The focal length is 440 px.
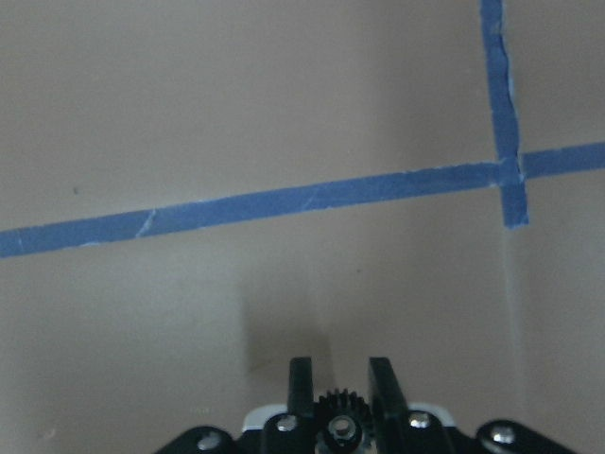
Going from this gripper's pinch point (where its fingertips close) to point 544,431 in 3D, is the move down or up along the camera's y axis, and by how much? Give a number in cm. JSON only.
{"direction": "down", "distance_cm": 2.3}

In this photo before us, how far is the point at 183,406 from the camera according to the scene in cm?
16.8

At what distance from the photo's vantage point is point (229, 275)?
0.166 m

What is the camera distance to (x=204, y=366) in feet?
0.551

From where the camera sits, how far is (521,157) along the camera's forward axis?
6.58 inches

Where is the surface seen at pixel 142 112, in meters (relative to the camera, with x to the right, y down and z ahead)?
(-0.061, -0.043, 0.163)

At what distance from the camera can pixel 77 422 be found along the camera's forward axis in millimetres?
168

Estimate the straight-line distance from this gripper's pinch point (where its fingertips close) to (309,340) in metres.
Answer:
0.020

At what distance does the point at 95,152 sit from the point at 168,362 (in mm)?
84

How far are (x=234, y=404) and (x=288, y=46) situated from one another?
137mm

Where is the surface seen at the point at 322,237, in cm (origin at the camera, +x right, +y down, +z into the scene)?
(0.7, 0.3, 16.7)

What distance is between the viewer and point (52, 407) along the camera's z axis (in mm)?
167

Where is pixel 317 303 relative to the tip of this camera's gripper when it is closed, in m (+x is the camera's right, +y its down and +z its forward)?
(-0.008, -0.029, 0.008)

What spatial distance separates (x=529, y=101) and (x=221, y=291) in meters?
0.138

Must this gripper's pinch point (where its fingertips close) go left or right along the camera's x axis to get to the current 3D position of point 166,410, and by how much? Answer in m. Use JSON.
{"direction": "left", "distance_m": 0.065}

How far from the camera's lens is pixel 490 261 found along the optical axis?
0.169m

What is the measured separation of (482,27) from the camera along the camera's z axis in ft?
0.540

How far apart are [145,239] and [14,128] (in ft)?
0.207

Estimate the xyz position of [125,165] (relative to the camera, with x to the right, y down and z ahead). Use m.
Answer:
(-0.067, -0.024, 0.164)

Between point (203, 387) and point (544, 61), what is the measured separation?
0.180m

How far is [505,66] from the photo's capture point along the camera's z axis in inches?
6.51

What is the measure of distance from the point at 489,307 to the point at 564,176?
0.058 m
